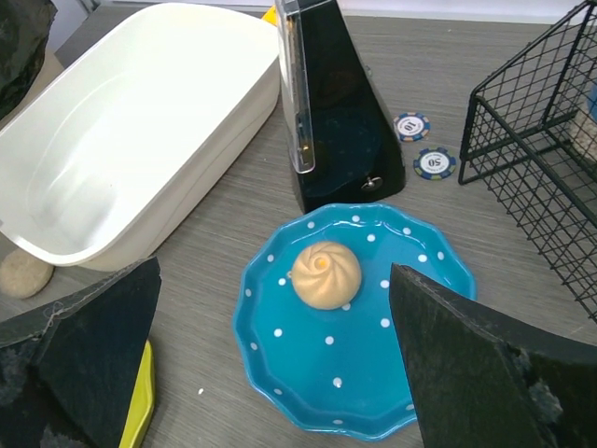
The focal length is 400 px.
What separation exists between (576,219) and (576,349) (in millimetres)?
328

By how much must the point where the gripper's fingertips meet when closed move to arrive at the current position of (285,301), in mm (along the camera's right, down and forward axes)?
(-2, 52, 210)

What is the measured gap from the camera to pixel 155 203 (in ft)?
1.224

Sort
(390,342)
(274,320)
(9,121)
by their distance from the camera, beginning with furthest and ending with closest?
(9,121) > (274,320) > (390,342)

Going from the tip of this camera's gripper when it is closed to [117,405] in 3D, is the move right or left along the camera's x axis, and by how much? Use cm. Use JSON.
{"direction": "left", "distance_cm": 4.2}

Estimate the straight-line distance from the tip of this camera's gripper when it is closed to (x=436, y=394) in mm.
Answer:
69

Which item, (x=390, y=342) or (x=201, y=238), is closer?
(x=390, y=342)

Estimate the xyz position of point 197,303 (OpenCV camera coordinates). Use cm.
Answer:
(-9.9, 7.8, 38.8)

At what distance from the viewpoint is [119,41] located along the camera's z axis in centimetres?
54.4

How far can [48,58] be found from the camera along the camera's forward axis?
53.6cm

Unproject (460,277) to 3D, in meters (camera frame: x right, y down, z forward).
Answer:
(0.128, 0.043, 0.325)

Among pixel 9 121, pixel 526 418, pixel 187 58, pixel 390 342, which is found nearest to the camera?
pixel 526 418

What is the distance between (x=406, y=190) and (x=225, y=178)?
0.201 m

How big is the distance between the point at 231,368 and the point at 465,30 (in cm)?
47.2

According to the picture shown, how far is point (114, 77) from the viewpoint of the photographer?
0.555 metres

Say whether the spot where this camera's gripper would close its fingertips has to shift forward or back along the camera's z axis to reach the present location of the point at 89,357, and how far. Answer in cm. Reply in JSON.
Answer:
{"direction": "back", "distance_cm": 5.4}

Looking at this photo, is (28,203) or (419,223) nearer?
(419,223)

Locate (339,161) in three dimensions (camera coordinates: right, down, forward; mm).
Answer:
(35, -54, 354)

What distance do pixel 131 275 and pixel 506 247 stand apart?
12.69 inches

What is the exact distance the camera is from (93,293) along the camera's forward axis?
10.4 centimetres

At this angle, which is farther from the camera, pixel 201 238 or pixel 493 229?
pixel 201 238

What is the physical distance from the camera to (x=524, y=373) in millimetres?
68

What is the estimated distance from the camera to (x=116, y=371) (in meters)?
0.110

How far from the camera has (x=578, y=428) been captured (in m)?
0.059

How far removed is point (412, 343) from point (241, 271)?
288 millimetres

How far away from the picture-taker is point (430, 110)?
447 millimetres

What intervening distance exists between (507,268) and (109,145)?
1.627 feet
